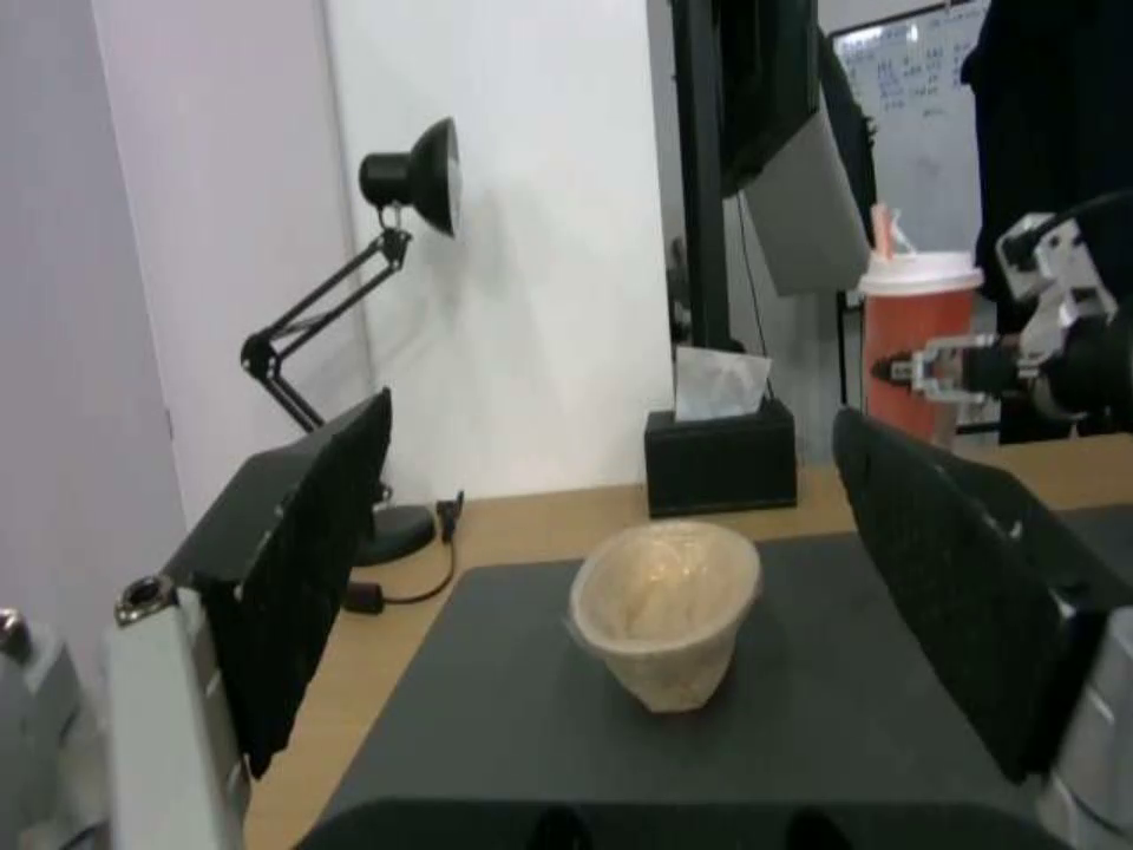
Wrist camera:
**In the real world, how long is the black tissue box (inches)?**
7.7 inches

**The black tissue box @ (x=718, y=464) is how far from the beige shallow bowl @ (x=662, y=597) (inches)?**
11.2 inches

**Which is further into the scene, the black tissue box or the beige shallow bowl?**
the black tissue box

